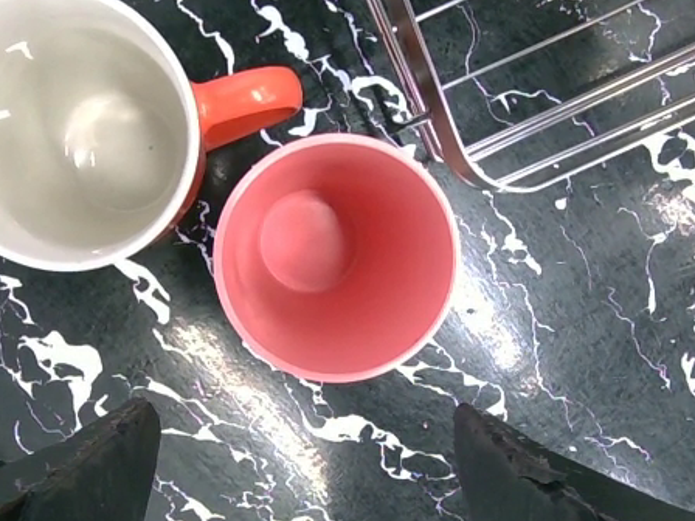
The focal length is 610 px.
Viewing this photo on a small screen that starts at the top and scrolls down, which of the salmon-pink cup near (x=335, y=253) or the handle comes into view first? The handle.
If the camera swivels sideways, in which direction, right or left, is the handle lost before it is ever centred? Right.
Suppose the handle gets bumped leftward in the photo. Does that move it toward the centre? No.
